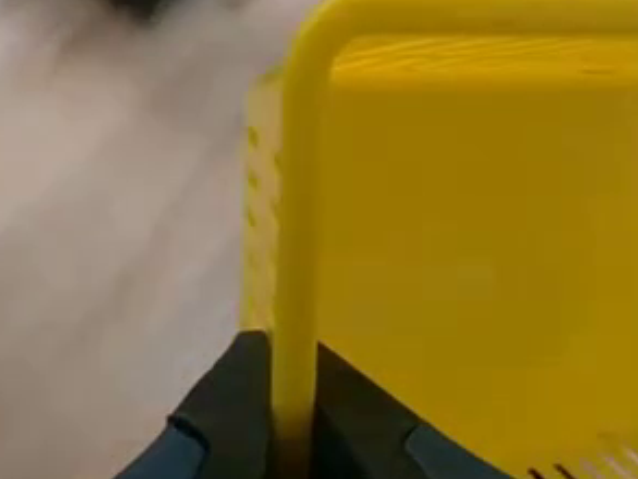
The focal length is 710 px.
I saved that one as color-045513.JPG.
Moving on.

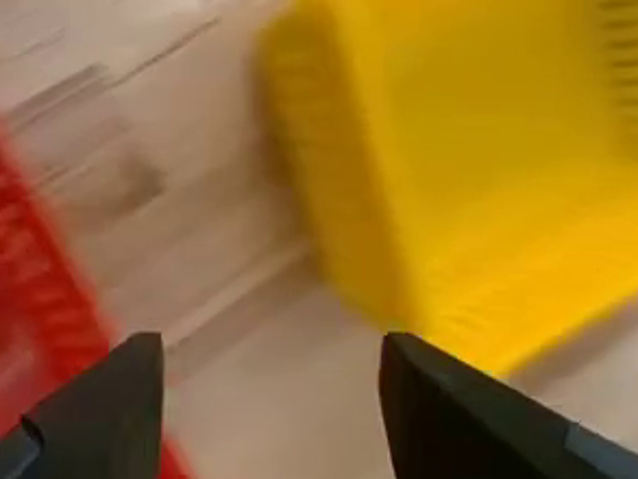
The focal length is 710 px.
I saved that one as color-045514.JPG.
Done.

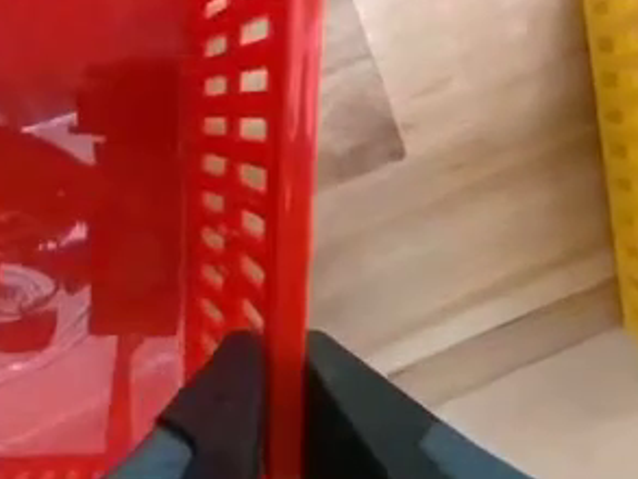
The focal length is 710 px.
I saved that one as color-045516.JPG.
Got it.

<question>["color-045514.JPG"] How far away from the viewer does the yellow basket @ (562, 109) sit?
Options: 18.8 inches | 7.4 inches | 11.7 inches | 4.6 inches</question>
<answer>11.7 inches</answer>
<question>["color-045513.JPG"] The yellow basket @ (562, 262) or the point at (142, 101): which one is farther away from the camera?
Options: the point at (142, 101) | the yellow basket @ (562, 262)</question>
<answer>the point at (142, 101)</answer>
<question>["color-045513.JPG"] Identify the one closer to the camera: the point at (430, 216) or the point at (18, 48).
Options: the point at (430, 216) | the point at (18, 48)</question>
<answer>the point at (430, 216)</answer>
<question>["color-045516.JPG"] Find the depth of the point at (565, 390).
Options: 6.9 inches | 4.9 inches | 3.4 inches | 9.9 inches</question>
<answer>6.9 inches</answer>
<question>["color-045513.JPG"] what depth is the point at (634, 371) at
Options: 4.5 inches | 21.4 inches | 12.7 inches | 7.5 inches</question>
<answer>7.5 inches</answer>
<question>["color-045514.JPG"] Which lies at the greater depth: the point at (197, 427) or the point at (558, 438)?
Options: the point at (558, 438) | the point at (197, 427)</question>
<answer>the point at (197, 427)</answer>
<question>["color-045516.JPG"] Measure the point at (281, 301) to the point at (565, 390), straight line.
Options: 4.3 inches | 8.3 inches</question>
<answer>4.3 inches</answer>
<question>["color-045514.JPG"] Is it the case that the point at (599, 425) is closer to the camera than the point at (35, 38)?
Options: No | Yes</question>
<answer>No</answer>
